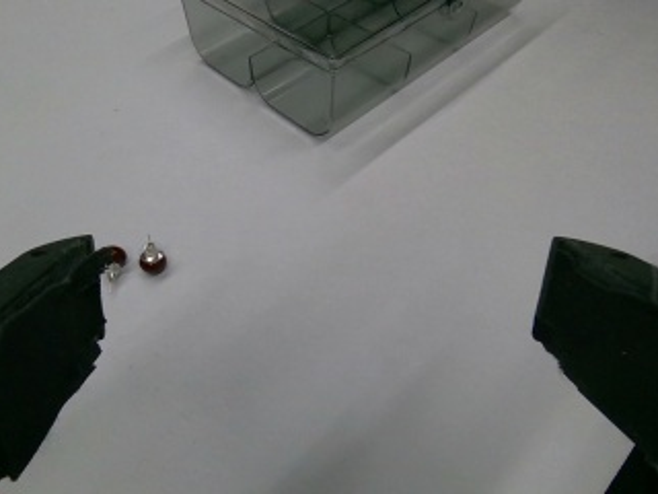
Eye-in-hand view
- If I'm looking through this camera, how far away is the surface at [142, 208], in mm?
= 209
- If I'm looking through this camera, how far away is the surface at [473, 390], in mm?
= 166
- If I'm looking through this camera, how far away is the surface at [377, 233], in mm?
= 204
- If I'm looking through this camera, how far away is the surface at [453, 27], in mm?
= 260
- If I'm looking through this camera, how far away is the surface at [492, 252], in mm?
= 200
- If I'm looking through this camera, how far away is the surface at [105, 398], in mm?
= 158
